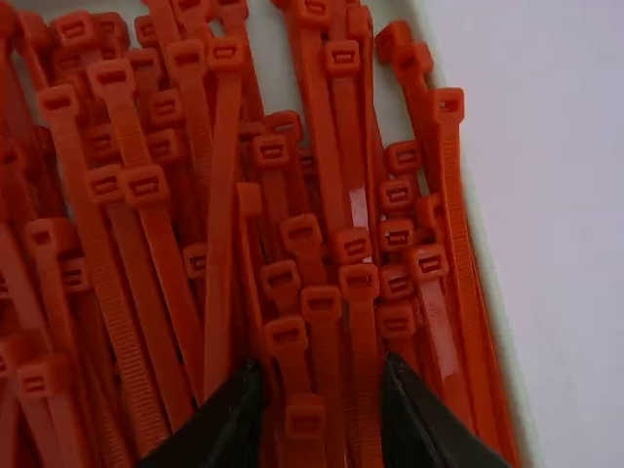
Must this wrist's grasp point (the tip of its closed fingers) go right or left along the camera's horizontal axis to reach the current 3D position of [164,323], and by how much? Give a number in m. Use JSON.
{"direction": "left", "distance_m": 0.037}

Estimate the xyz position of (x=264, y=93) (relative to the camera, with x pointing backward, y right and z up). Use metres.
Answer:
(-0.106, -0.016, 0.040)

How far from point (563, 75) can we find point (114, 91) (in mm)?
126

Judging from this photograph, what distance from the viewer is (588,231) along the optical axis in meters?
0.113

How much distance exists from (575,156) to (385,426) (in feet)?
0.315

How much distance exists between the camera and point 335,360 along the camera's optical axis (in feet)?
0.291

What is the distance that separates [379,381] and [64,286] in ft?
0.253

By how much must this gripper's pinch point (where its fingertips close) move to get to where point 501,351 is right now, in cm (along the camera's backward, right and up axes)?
(-1.5, 5.2, 0.1)

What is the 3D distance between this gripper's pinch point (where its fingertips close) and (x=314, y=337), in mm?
13

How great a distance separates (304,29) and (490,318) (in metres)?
0.090

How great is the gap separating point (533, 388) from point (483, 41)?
105 millimetres

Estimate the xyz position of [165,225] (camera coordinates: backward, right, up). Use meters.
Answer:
(-0.087, -0.035, 0.003)

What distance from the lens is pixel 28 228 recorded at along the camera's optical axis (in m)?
0.086

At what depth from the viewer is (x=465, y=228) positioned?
9.7 cm

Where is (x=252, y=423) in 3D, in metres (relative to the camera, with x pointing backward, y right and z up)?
(-0.080, -0.014, -0.039)

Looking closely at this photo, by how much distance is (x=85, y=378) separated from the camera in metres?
0.088

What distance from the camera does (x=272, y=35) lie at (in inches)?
4.17

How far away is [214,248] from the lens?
3.48 inches

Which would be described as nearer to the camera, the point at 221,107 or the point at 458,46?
the point at 221,107

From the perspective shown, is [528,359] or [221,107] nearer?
[221,107]

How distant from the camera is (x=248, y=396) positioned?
0.075 m

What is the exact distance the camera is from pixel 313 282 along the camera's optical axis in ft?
0.305

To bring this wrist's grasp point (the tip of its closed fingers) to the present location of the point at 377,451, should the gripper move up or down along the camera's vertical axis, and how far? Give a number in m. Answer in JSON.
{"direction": "down", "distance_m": 0.017}

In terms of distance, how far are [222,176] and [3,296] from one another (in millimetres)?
58
